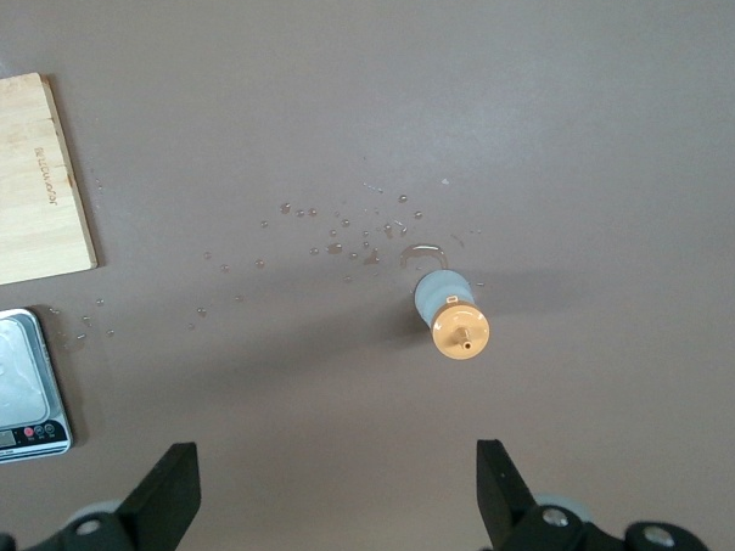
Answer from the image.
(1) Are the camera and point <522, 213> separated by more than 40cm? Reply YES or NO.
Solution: YES
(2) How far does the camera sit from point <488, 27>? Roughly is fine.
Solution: 54cm
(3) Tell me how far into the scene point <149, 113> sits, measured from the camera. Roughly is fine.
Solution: 57cm
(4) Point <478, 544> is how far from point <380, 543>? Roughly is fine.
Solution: 14cm
